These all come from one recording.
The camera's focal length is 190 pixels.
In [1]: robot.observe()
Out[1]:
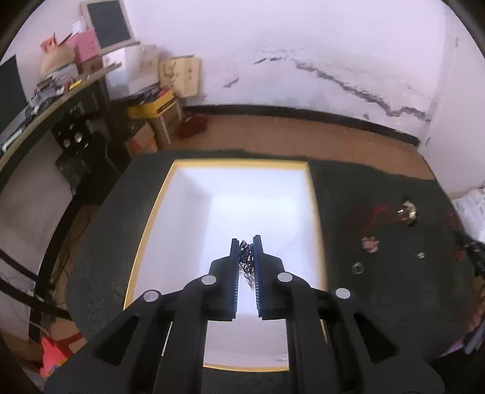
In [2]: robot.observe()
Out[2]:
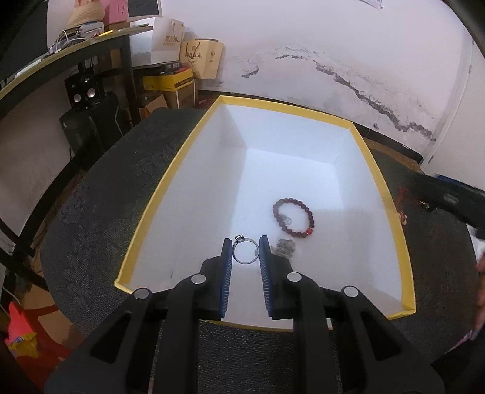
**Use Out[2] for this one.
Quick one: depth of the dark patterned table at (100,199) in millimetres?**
Roughly 255 millimetres from the viewpoint.

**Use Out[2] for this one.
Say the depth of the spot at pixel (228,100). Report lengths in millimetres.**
The spot at pixel (228,100) sits about 282 millimetres away.

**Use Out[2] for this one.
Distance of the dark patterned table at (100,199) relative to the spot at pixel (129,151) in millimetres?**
135 millimetres

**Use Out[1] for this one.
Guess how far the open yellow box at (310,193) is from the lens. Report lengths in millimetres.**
Close to 266 millimetres.

